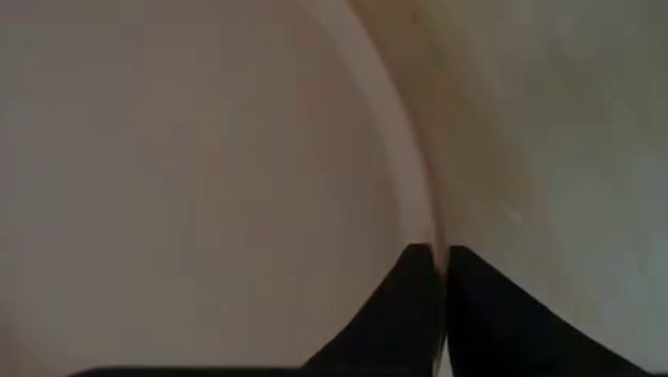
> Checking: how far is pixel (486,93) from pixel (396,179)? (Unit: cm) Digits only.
6.7
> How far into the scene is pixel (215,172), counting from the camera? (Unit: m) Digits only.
0.138
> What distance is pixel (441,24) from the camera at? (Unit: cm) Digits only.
16.4
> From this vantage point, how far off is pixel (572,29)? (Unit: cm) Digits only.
14.6
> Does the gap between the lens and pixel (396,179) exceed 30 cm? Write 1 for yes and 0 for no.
0
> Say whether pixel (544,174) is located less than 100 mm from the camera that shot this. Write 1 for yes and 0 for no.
0
